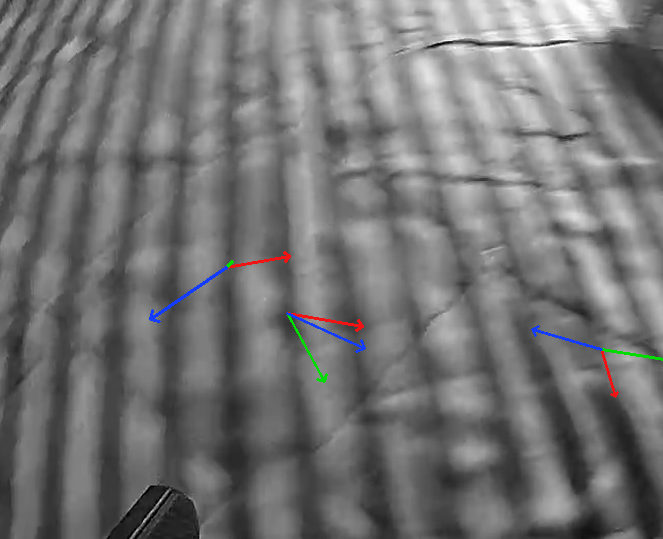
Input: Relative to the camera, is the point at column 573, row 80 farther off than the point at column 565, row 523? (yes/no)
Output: Yes
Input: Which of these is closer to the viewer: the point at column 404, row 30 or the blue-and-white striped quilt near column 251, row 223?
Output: The blue-and-white striped quilt near column 251, row 223
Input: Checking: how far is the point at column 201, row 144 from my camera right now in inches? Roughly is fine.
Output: About 11 in
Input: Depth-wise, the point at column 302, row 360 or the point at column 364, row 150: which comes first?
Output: The point at column 302, row 360
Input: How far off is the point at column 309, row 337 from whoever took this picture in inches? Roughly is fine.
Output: About 9 in
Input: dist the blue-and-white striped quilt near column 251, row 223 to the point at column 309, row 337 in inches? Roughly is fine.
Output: About 2 in
